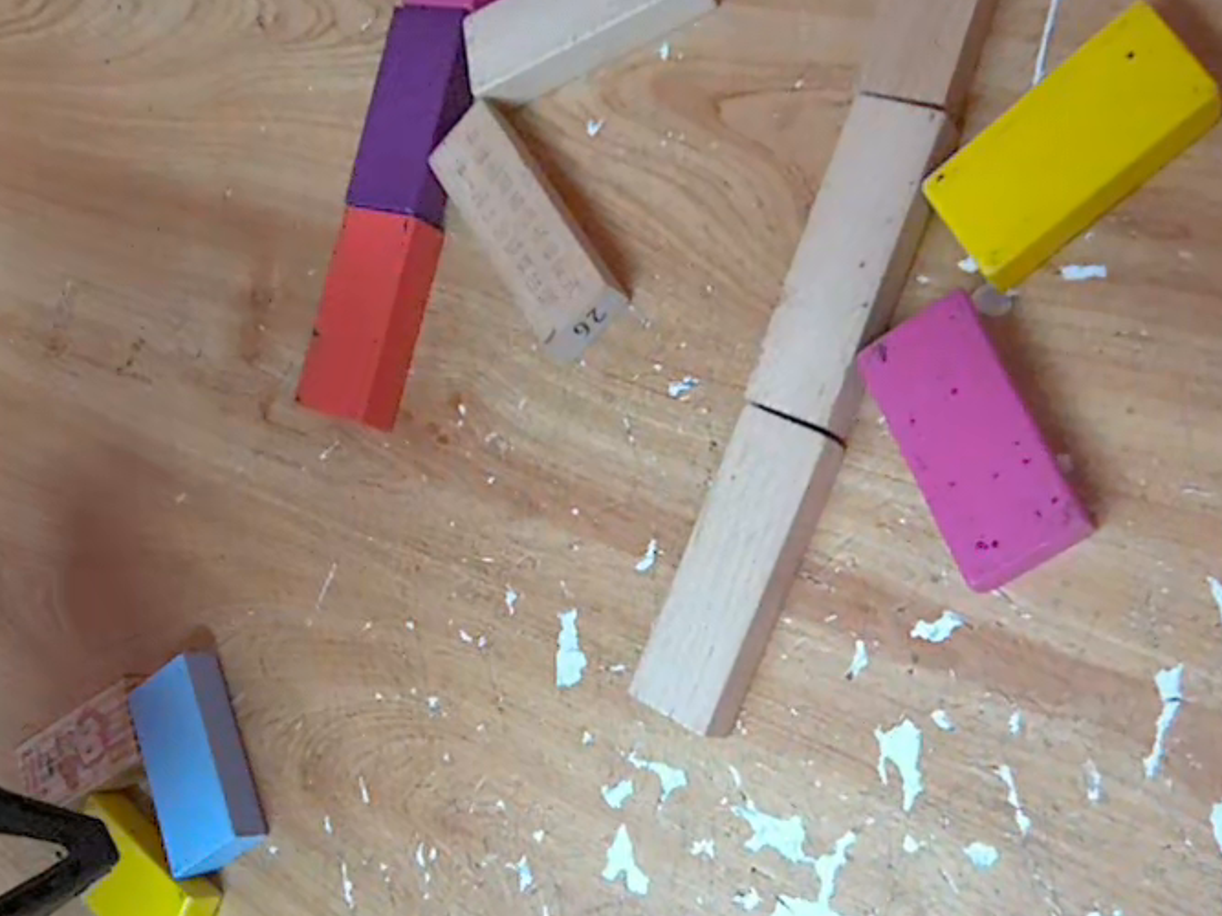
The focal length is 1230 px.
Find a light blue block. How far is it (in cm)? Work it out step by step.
Position in the image: (196, 766)
Edge pixels: (167, 665), (224, 867)
Span in the image = √((224 - 167)² + (867 - 665)²) = 210 px
True span ≈ 6.4 cm
Distance from the camera = focal length × true span / span in the image = 1230 × 6.4 / 210 = 37.5 cm
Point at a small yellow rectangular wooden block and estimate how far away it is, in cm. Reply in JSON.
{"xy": [160, 911], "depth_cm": 38.8}
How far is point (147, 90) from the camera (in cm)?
45.9
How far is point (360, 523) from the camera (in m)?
0.39
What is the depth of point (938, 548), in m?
0.30
